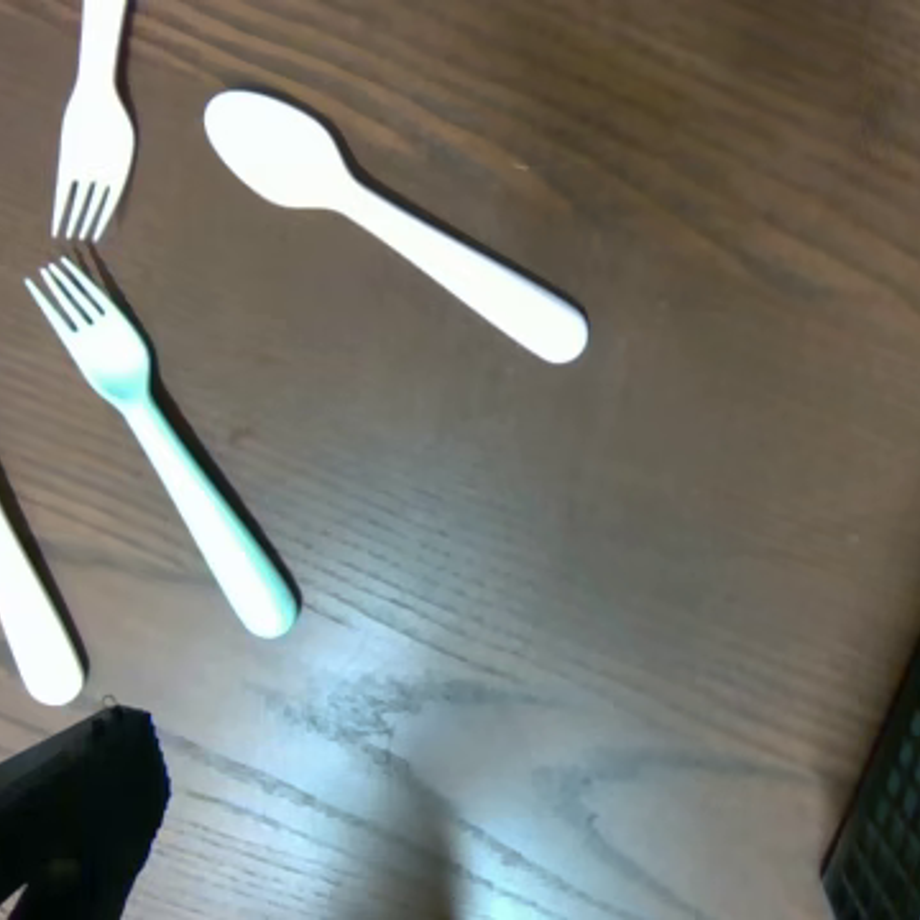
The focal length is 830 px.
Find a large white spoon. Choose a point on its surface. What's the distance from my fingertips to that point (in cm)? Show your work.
Where the fingertips would meet: at (528, 755), depth: about 9.5 cm
Large white spoon: at (272, 141), depth: about 30.6 cm
Ahead = object depth - fingertip depth = 30.6 - 9.5 = 21.1 cm
Right of the fingertips: about -9.7 cm
Down from the fingertips: about -15.2 cm
Distance = sqrt(ahead^2 + right^2 + down^2) = sqrt(21.1^2 + (-9.7)^2 + (-15.2)^2) = 27.8 cm
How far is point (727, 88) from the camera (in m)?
0.311
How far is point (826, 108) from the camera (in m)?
0.313
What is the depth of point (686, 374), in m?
0.322
